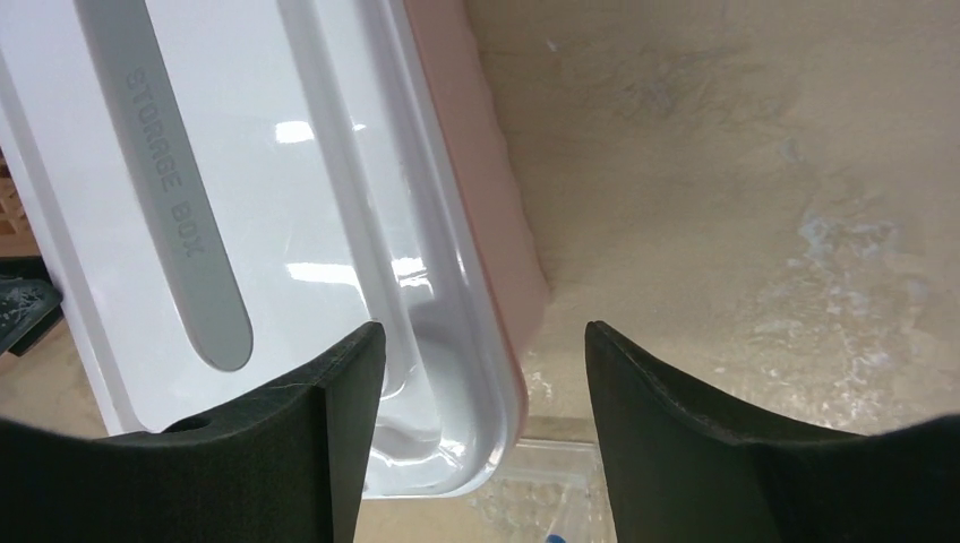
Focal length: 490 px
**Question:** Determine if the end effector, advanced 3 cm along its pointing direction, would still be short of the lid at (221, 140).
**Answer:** yep

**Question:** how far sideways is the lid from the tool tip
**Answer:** 9.5 cm left

